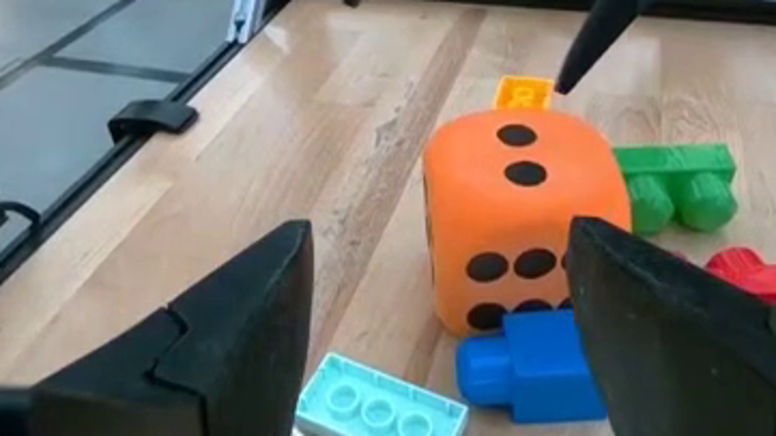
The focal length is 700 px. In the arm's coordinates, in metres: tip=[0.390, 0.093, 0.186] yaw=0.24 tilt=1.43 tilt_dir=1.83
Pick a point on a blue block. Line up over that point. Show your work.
Blue block: at (375, 413)
Where the gripper would land: below the image
Gap right in the image ~ -0.022 m
Gap up in the image ~ 0.100 m
Image right, in the arm's axes = (cos(yaw), sin(yaw)) = (cos(0.24), sin(0.24)) = (0.971, 0.238)
Image up, in the arm's axes = (-sin(yaw), cos(yaw)) = (-0.238, 0.971)
Move = gap right * image right + gap up * image up = -0.022 * (0.971, 0.238) + 0.100 * (-0.238, 0.971) = (-0.045, 0.092) m
Target = tip + move = (0.390, 0.093) + (-0.045, 0.092) = (0.345, 0.185) m
Length of the move = sqrt((-0.045)**2 + 0.092**2) = 0.102 m
Lined up to begin with (within 0.02 m)? 0.102 >= 0.02, so no
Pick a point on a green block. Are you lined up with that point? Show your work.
Green block: at (680, 175)
Where the gripper would land: below the image
Gap right in the image ~ 0.136 m
Gap up in the image ~ 0.212 m
Image right, in the arm's axes = (cos(yaw), sin(yaw)) = (cos(0.24), sin(0.24)) = (0.971, 0.238)
Image up, in the arm's axes = (-sin(yaw), cos(yaw)) = (-0.238, 0.971)
Move = gap right * image right + gap up * image up = 0.136 * (0.971, 0.238) + 0.212 * (-0.238, 0.971) = (0.082, 0.238) m
Target = tip + move = (0.390, 0.093) + (0.082, 0.238) = (0.472, 0.331) m
Length of the move = sqrt(0.082**2 + 0.238**2) = 0.252 m
Lined up (within 0.02 m)? 0.252 >= 0.02, so no
